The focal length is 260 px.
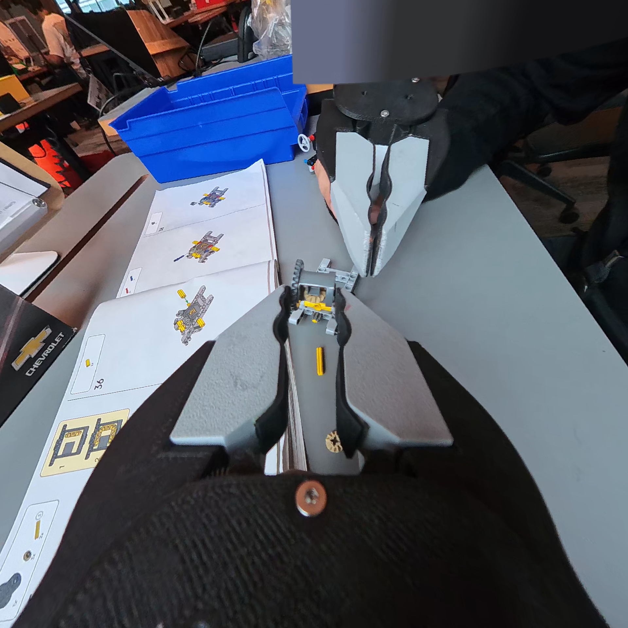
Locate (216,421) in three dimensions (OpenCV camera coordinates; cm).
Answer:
(-2.5, 2.7, 6.8)

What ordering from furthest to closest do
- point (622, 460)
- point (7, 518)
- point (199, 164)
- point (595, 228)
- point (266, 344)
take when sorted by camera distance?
point (199, 164) > point (595, 228) > point (7, 518) > point (622, 460) > point (266, 344)

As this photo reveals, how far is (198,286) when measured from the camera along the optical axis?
277 mm

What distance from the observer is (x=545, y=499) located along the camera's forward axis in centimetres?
13.9

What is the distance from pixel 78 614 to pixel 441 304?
0.24 m

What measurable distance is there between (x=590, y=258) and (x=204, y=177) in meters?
0.56

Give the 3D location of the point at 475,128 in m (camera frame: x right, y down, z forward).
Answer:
(0.173, -0.199, 0.283)

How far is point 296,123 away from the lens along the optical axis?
415 mm

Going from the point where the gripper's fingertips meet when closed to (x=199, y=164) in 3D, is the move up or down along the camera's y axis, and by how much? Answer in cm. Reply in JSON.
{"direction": "up", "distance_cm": 24.8}

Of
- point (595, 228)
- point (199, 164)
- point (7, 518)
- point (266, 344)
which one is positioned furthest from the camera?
point (199, 164)

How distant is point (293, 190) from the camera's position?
386mm

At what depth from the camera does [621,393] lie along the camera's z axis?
0.16m

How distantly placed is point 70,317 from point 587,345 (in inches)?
19.08

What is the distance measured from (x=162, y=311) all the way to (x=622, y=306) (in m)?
0.43

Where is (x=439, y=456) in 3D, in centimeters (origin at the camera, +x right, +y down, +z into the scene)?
(2.9, 3.3, 6.1)

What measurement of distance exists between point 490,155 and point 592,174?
1.66 metres

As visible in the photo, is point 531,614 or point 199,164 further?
point 199,164

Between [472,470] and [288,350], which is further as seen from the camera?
[288,350]

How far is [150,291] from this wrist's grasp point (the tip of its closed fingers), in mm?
220

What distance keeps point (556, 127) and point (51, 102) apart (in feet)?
7.42

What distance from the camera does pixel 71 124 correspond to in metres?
3.79

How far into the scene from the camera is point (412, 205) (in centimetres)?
16.3

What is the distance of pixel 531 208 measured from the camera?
4.106 feet

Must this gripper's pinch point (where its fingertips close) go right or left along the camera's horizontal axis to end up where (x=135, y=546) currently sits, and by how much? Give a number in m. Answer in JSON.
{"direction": "left", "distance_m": 0.029}

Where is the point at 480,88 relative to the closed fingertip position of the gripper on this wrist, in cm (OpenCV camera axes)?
(17.9, -22.7, 13.0)

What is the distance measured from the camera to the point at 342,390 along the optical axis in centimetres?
7.6

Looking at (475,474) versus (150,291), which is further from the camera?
(150,291)
